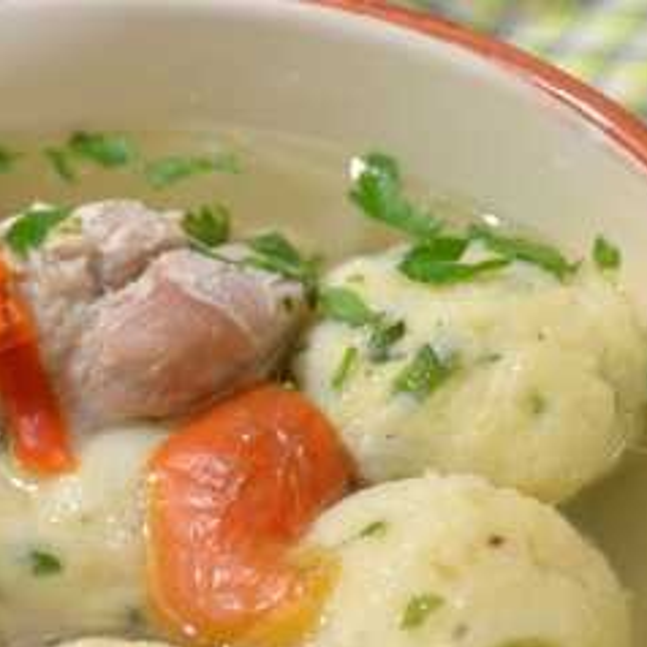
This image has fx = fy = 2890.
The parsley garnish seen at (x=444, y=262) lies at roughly 32.6 centimeters from the camera.
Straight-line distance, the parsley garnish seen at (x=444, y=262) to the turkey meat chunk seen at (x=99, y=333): 4.0 centimeters.
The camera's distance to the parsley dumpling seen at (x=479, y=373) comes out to 31.3 centimeters.
